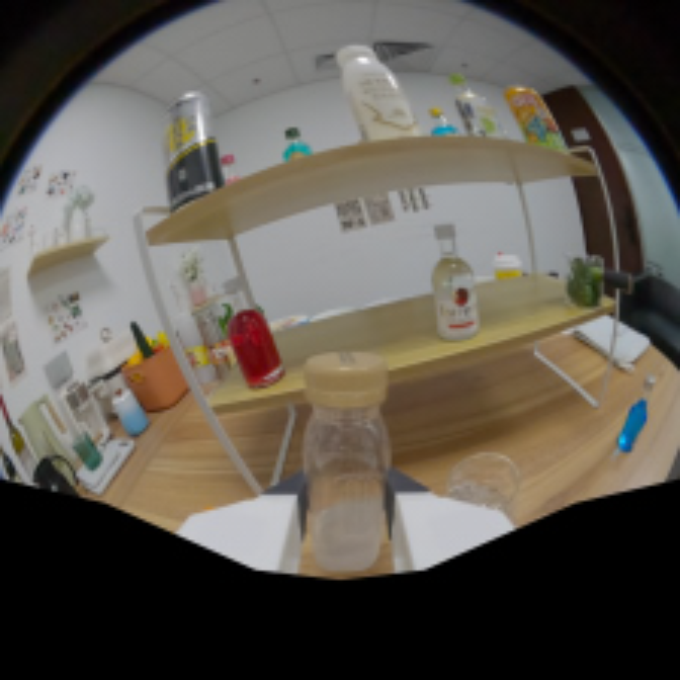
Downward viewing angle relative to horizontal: 21 degrees
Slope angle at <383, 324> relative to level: 1 degree
